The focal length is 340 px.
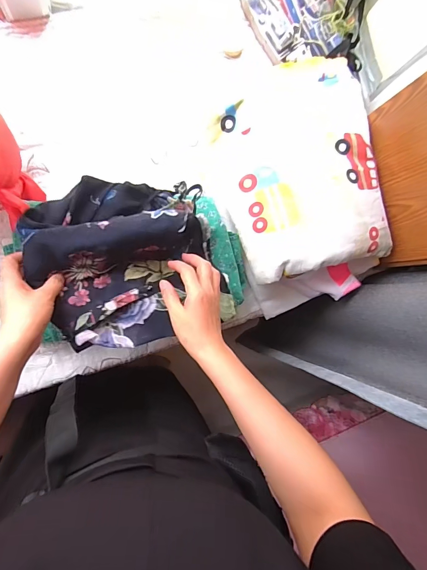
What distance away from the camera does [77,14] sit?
59.6 centimetres

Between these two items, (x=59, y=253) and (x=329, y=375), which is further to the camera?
(x=329, y=375)

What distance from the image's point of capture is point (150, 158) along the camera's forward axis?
0.631 meters

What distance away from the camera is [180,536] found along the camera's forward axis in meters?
0.209

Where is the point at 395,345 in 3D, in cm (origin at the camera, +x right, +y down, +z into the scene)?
(32.1, 10.6, 60.5)

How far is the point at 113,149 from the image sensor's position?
0.625 metres

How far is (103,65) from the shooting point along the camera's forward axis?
620 mm

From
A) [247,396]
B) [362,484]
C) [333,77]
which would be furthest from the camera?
[362,484]

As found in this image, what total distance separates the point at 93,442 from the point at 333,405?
2.990ft

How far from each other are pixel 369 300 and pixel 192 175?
0.406 metres

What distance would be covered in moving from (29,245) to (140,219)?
5.63 inches

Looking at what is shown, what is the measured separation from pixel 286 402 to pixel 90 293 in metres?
1.120

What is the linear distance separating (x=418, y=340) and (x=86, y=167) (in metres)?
0.634

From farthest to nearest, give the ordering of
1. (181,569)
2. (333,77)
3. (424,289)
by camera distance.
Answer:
(333,77) > (424,289) > (181,569)

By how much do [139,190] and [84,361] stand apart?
1.056ft

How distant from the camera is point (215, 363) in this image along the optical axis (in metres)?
0.426

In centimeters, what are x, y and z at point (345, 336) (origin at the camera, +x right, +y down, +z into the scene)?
(28.6, 11.1, 74.1)

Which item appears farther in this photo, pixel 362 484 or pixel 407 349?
pixel 362 484

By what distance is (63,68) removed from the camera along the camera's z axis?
0.604m

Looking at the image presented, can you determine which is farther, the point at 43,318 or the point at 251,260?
the point at 251,260

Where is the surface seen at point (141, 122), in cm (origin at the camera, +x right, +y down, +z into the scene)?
(-13.5, -30.2, 63.7)

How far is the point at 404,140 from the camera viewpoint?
0.581 m

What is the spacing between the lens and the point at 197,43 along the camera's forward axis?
64.9 centimetres
